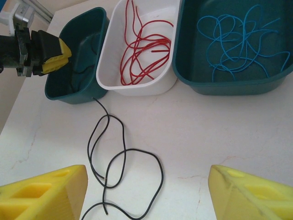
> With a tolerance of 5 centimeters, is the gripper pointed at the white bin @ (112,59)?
No.
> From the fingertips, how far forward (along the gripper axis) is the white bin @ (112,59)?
That'd be 33.4 centimeters.
